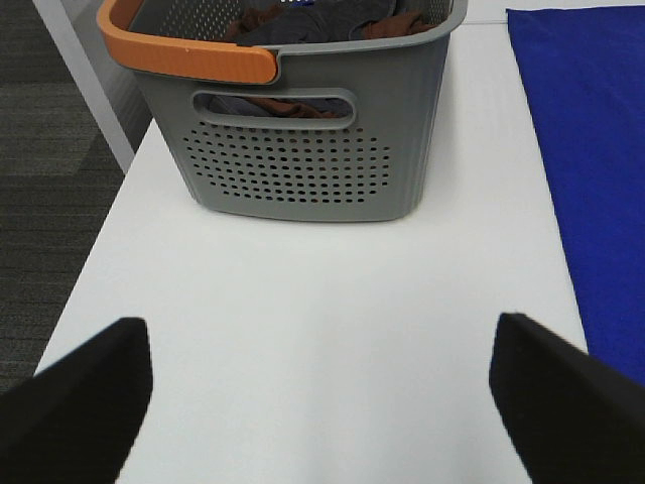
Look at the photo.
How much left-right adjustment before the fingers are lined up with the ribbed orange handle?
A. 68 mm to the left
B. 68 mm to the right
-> A
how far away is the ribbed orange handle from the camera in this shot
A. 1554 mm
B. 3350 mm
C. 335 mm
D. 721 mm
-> C
